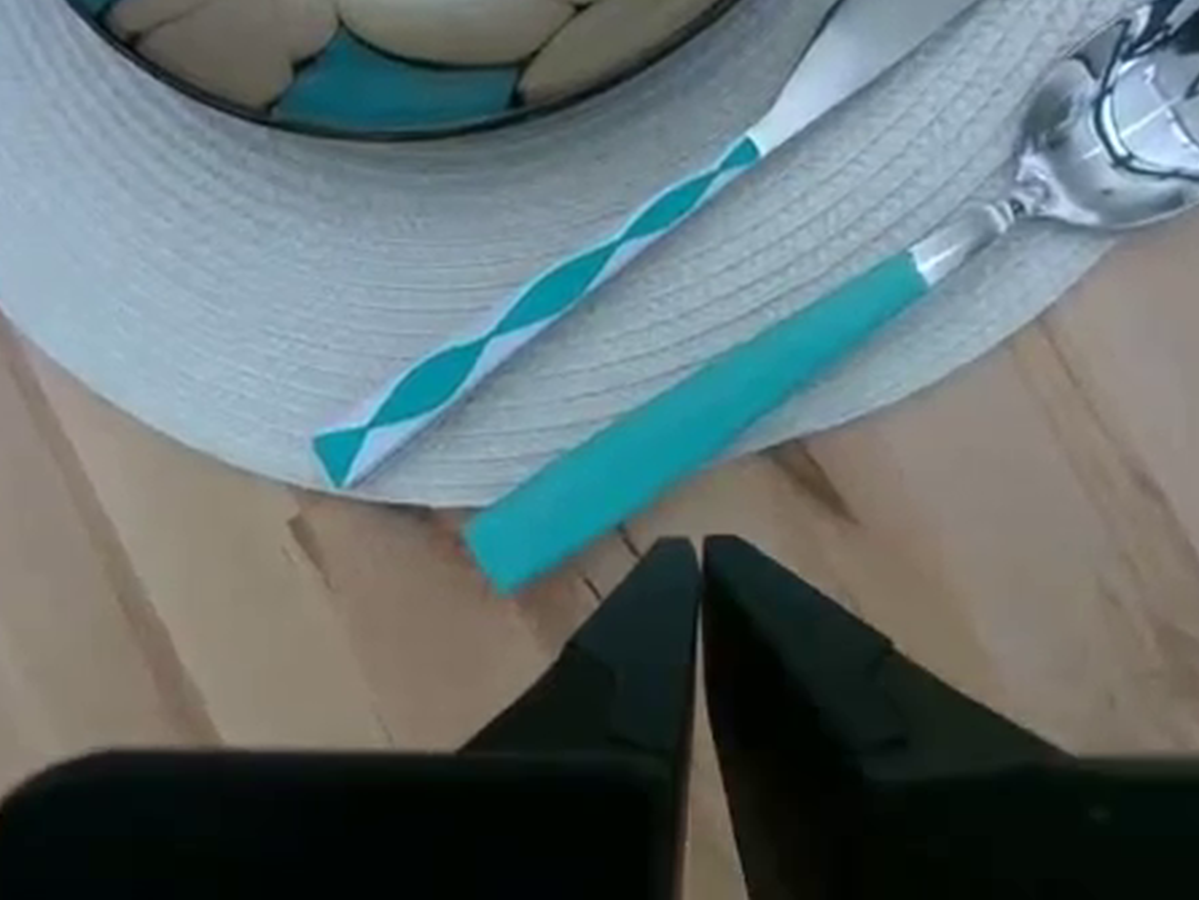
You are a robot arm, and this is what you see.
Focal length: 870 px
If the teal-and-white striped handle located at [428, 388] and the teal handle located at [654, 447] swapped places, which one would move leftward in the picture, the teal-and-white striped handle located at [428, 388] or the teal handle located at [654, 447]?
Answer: the teal handle
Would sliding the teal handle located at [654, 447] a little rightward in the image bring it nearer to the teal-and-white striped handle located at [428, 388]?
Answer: no
